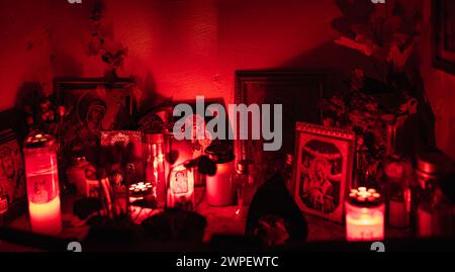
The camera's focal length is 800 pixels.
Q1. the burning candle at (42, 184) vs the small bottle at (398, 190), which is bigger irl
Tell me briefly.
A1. bigger is the burning candle

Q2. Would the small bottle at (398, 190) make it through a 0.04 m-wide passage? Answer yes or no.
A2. No.

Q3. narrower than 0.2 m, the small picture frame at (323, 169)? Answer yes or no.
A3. Yes.

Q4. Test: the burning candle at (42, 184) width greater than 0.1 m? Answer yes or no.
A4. No.

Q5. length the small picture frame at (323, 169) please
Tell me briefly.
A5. Looks like 0.19 m.

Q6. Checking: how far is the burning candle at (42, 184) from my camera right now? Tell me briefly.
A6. About 1.64 m.

